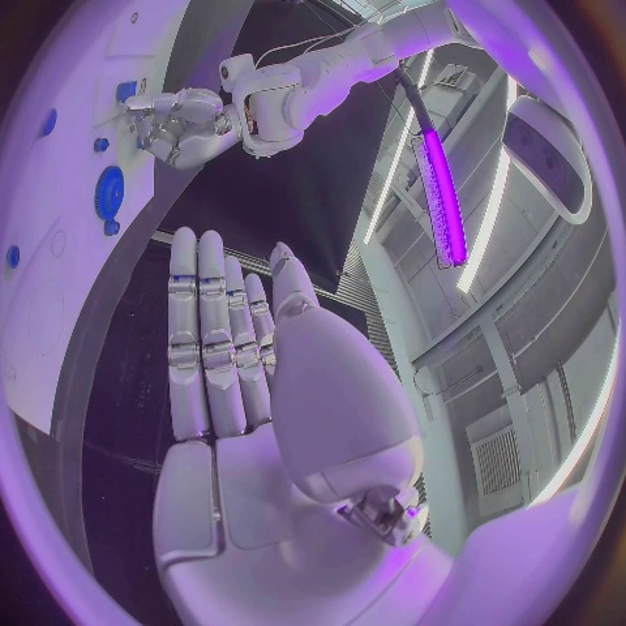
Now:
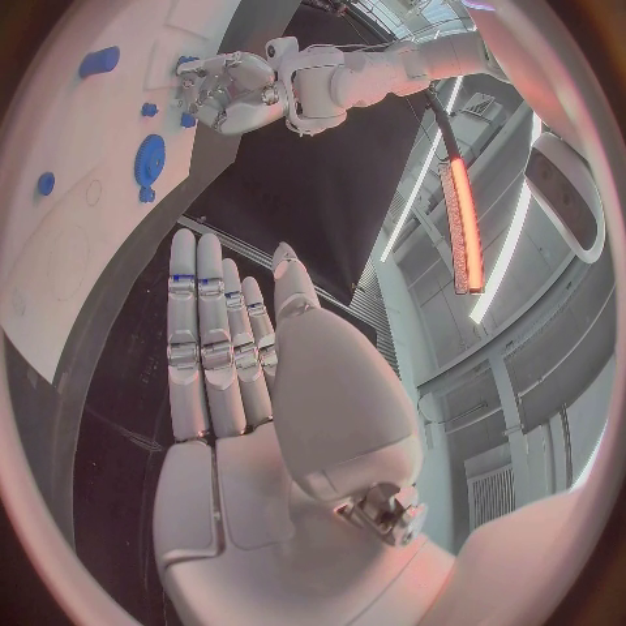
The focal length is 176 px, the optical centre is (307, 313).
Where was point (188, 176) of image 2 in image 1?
[153, 196]
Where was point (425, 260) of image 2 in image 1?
[409, 236]
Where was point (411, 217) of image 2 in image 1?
[391, 195]
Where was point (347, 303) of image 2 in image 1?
[333, 290]
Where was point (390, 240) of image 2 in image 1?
[372, 221]
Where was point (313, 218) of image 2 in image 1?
[291, 211]
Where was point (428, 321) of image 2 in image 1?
[417, 295]
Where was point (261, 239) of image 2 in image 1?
[240, 240]
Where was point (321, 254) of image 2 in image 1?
[302, 246]
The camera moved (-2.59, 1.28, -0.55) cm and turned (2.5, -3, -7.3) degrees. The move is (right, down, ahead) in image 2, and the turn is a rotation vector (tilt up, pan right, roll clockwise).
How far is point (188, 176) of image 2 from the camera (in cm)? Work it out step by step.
In image 1: (153, 196)
Lens distortion: too large to triangulate
Depth by eye ≈ 31.1 cm
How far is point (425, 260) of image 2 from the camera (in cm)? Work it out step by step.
In image 1: (409, 236)
Lens distortion: too large to triangulate
Depth by eye ≈ 261.4 cm
